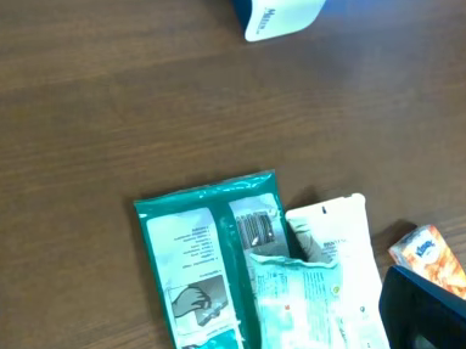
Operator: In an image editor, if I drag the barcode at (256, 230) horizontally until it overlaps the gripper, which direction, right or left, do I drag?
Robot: left
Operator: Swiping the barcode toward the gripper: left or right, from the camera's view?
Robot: left
